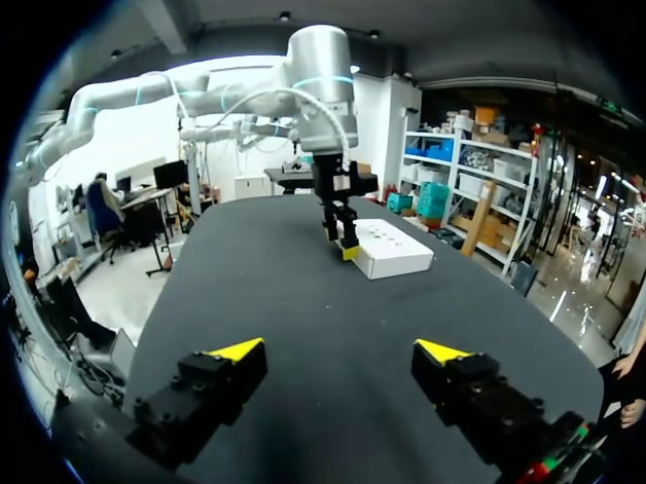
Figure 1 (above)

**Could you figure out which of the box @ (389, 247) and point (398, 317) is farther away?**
the box @ (389, 247)

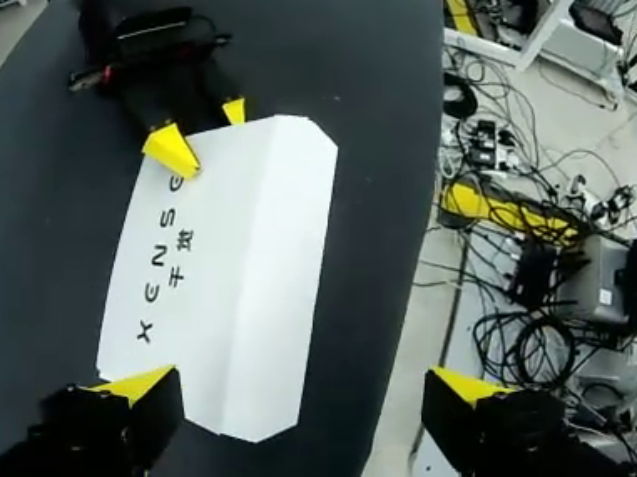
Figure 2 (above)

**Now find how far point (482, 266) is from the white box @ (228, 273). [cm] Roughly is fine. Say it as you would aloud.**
ninety-five centimetres

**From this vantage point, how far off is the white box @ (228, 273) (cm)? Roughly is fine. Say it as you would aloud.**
nineteen centimetres

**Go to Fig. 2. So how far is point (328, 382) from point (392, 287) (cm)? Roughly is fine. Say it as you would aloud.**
nine centimetres

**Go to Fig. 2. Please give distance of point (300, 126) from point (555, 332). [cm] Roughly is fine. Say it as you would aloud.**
one hundred six centimetres

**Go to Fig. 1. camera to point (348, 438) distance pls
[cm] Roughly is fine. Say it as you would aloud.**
thirteen centimetres

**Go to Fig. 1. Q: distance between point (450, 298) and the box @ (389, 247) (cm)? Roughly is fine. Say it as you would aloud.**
fifteen centimetres

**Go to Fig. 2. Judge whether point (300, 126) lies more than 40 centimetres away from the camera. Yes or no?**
no

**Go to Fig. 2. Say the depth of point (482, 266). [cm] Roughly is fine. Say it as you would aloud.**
ninety-seven centimetres

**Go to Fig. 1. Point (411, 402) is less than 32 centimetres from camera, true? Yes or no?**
yes

